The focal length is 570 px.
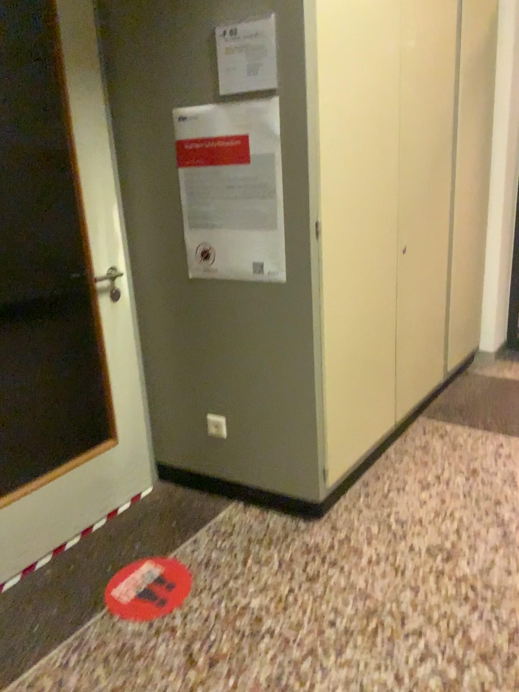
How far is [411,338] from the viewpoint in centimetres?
272

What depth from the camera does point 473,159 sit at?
3.22 meters

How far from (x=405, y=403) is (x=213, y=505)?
3.48 ft

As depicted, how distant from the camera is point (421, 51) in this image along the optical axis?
2400 millimetres

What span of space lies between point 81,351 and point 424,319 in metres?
1.84

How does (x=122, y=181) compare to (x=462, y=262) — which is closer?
(x=122, y=181)

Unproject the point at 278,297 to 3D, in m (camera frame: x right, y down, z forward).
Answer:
(0.07, -0.14, 2.01)

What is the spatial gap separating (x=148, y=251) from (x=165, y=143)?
42 centimetres

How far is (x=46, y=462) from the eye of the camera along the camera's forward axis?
2.23 m

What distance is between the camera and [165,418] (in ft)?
8.11

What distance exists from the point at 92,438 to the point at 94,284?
2.29 feet

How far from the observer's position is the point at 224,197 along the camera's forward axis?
200 centimetres

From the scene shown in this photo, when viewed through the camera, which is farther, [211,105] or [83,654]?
[211,105]

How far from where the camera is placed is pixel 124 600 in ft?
6.26

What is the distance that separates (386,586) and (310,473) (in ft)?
1.55

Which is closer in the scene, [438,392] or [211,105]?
[211,105]

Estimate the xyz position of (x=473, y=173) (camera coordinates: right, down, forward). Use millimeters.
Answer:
(1211, -933, 3238)

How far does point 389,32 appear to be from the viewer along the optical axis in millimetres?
2135

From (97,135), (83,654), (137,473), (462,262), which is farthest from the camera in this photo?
(462,262)

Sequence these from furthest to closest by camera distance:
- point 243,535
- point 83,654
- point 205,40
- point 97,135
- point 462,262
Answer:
point 462,262 > point 243,535 > point 97,135 > point 205,40 > point 83,654

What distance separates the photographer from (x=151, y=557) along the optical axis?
2123 mm

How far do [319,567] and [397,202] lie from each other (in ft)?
4.84

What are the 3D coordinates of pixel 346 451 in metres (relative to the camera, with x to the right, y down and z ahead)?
(0.36, 0.46, 2.33)
